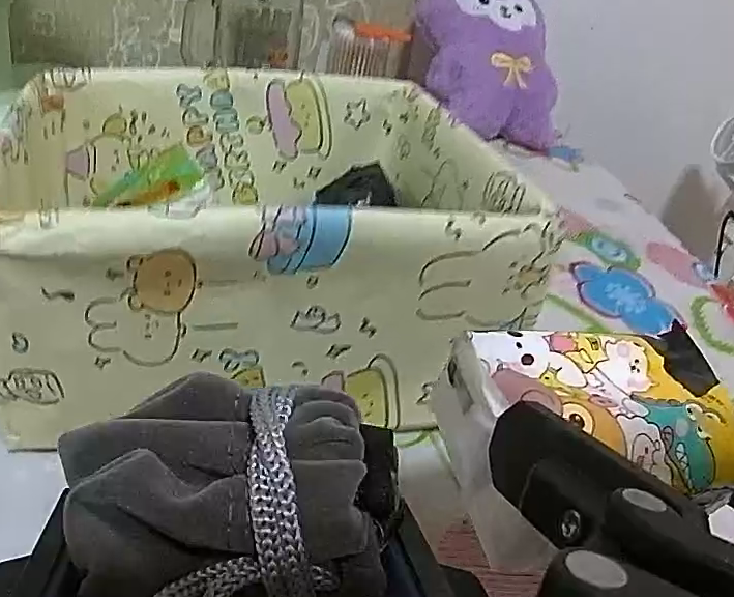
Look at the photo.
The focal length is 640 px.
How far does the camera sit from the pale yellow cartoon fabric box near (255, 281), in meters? 0.182m
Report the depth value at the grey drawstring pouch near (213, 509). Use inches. 3.6in
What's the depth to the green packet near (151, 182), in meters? 0.229m
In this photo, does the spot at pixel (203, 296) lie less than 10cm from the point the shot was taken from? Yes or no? No
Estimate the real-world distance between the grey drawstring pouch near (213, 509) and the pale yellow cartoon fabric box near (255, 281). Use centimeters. 9.9cm
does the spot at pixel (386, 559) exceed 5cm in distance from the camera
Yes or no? Yes
